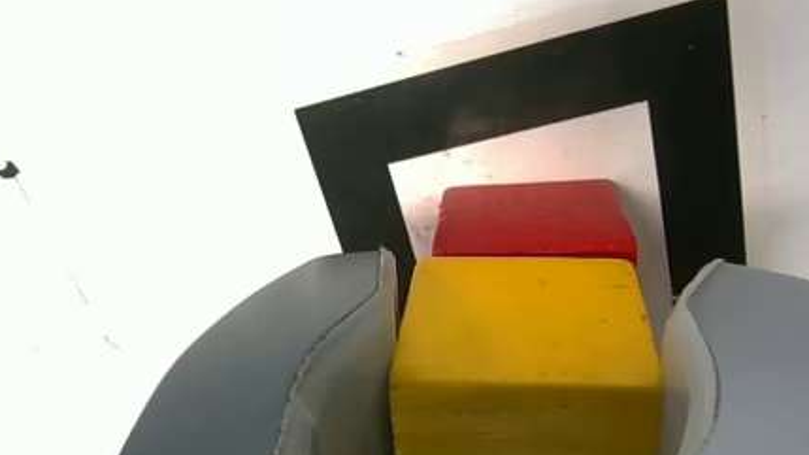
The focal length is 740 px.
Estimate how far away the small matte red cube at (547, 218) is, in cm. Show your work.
Real size ~ 3.9 cm
Endpoints: (439, 214), (626, 222)
Size in pixels = sqrt((626 - 439)**2 + (222 - 214)**2) = 187 px
Distance = focal length * real size / size in pixels = 740 * 3.9 / 187 = 15.4 cm
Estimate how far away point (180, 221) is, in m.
0.194
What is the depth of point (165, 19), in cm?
16.9
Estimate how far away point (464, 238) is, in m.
0.148
